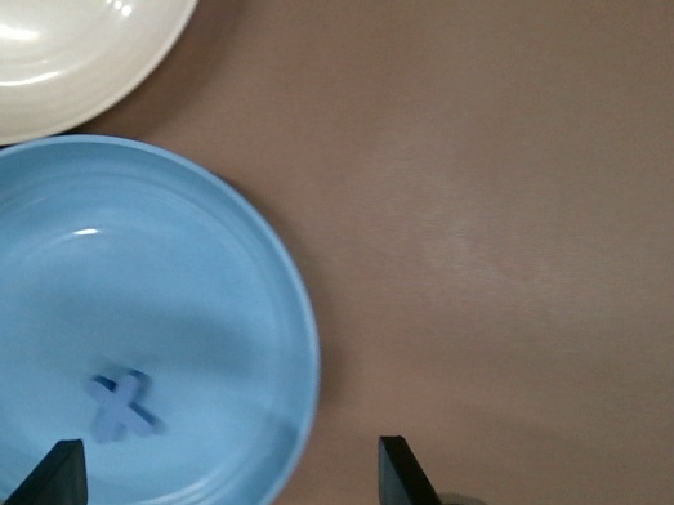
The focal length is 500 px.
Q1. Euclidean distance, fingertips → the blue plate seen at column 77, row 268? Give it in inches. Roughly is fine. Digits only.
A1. 5

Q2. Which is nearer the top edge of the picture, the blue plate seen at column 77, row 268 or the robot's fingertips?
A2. the blue plate seen at column 77, row 268

